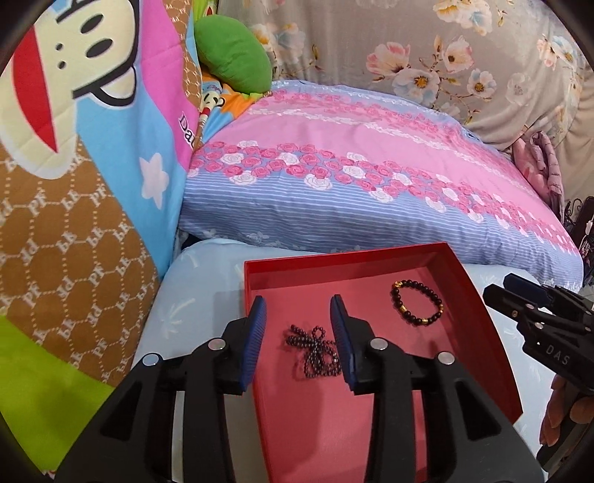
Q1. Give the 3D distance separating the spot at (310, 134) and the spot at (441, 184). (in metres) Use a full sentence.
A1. The direct distance between the spot at (310, 134) and the spot at (441, 184) works out to 0.275 m.

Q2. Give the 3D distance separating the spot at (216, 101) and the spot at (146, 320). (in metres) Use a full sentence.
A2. The direct distance between the spot at (216, 101) and the spot at (146, 320) works out to 0.465 m.

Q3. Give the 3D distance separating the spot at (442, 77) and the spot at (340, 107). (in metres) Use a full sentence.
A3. The direct distance between the spot at (442, 77) and the spot at (340, 107) works out to 0.581 m.

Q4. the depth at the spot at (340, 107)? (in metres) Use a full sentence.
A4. Relative to the camera, the spot at (340, 107) sits at a depth of 0.604 m.

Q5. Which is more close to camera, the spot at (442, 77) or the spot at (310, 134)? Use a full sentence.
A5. Of the spot at (442, 77) and the spot at (310, 134), nearest the camera position is the spot at (310, 134).

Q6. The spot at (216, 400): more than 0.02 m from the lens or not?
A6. Yes

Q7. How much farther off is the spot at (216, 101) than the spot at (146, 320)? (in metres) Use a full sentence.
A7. Measured from the camera, the spot at (216, 101) sits behind the spot at (146, 320) by 0.235 m.

